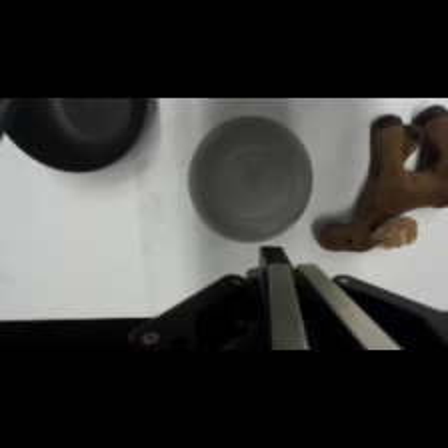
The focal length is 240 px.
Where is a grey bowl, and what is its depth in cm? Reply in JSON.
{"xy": [251, 179], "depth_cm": 28.9}
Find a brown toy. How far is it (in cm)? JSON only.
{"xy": [379, 221], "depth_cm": 31.9}
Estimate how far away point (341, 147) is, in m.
0.340
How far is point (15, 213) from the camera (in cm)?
35.9
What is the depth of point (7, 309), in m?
0.398
